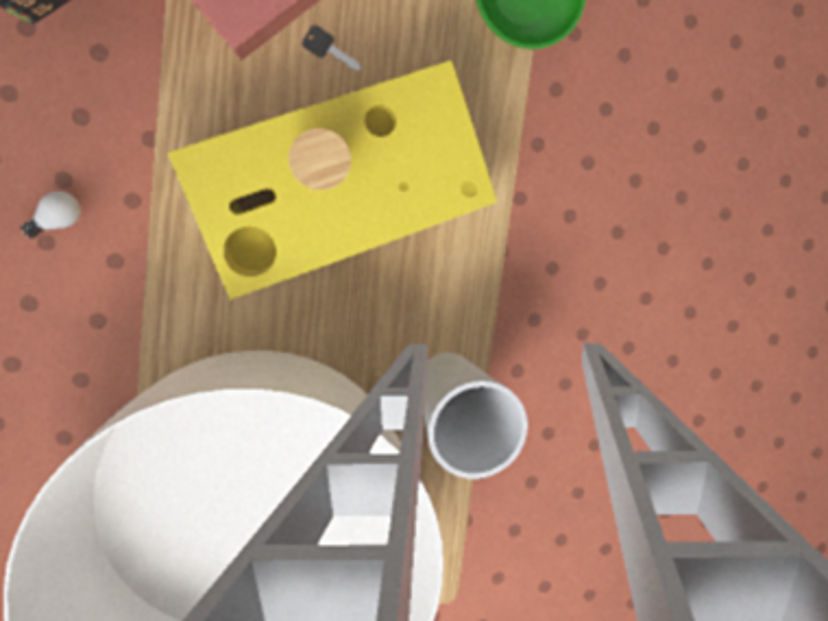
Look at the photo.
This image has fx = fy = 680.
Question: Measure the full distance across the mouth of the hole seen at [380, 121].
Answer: 22 millimetres.

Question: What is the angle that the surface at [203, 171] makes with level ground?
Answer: 0°.

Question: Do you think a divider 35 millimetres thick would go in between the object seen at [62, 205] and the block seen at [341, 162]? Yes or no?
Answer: Yes.

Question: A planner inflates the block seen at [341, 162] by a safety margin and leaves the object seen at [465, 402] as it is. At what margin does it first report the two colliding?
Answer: 104 millimetres.

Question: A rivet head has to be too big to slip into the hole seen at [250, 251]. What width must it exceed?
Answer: 35 millimetres.

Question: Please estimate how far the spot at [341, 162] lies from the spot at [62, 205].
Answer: 201 millimetres.

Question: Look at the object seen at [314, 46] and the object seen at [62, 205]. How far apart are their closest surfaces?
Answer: 193 millimetres.

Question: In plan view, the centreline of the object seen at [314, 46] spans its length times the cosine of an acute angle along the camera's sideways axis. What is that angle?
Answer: 31°.

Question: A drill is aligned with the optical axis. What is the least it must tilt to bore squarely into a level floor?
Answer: 14°.

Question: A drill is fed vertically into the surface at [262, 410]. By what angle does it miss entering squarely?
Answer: 0°.

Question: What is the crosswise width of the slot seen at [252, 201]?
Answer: 11 millimetres.

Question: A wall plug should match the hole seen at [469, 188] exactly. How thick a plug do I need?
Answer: 12 millimetres.

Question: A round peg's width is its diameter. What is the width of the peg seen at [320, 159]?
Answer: 38 millimetres.

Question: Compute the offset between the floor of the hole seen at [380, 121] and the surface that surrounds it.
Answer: 20 millimetres.

